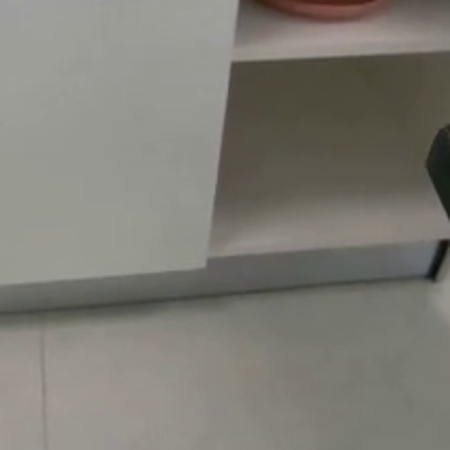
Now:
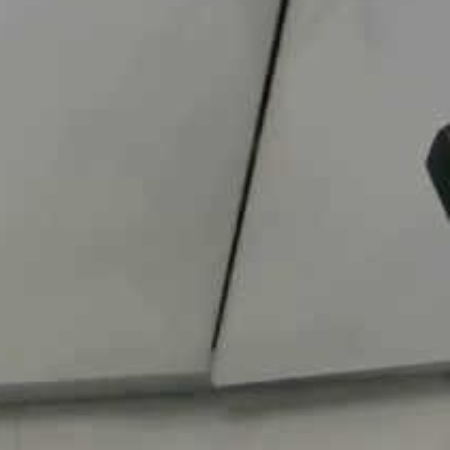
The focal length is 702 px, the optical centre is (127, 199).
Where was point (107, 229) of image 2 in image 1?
[113, 130]
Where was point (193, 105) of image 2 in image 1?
[179, 14]
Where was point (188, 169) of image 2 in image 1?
[179, 73]
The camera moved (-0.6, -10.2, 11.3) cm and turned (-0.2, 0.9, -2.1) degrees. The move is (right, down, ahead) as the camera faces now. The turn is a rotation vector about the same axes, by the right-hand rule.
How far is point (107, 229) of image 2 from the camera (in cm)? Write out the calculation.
Match in image 1: (113, 130)
Lens distortion: small
Without the rotation = (113, 130) rotated by (0.2, -0.9, 2.1) degrees = (105, 127)
Disparity in y = 127 - 229 = -102 px
Pixels from centre = 127 - 199 = -72 px
Depth = (focal length · move down - pixels from centre · move ahead) / disparity = (702 · (-10.2) - (-72) · 11.3) / (-102) = (-7160.4 - (-813.6)) / (-102) = -6346.8 / (-102) = 62.2 cm
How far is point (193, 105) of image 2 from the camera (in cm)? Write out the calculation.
Match in image 1: (179, 14)
Lens distortion: small
Without the rotation = (179, 14) rotated by (0.2, -0.9, 2.1) degrees = (175, 13)
Disparity in y = 13 - 105 = -92 px
Pixels from centre = 13 - 199 = -186 px
Depth = (focal length · move down - pixels from centre · move ahead) / disparity = (702 · (-10.2) - (-186) · 11.3) / (-92) = (-7160.4 - (-2101.8)) / (-92) = -5058.6 / (-92) = 55.0 cm
